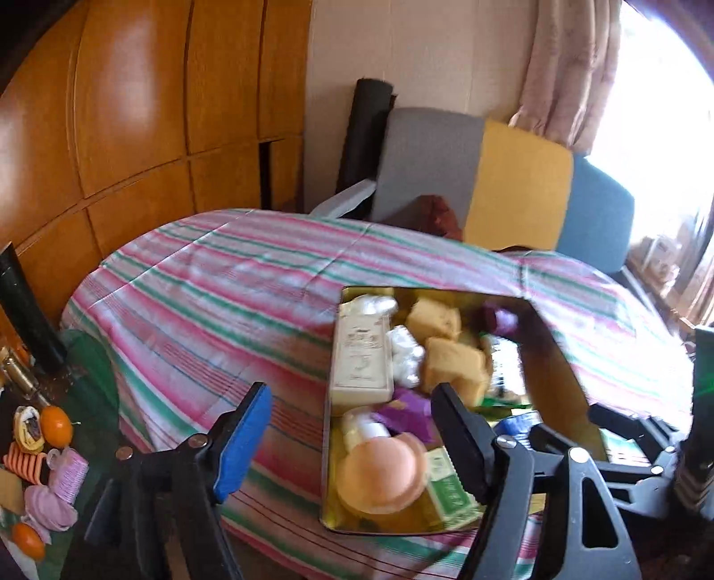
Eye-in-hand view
Along the viewing direction, how far away is the point at [375, 192] in cm? Round it. Write numbers in words.
=> one hundred three centimetres
Along the viewing direction, how far away is the peach puff at [379, 473] in cm? Round it. Write numbers in words.
=> eighteen centimetres
Along the viewing direction, how far away is the point at [277, 277] in cm? Round it. Write numbers in words.
=> forty-four centimetres
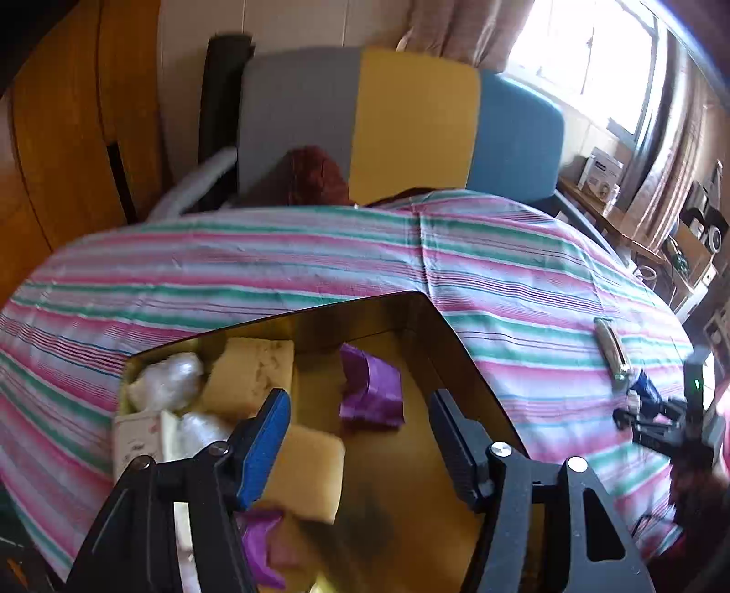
Along the viewing direction, how far away is the white carton at [135, 443] in cm? Round it. Write numbers in words.
=> thirteen centimetres
Along the viewing direction, how far away is the striped tablecloth at [320, 256] in cm? Round it. Write numbers in words.
=> thirty-five centimetres
Along the viewing direction, how far away is the box at [461, 347] in cm? Round it. Write numbers in words.
=> twenty centimetres
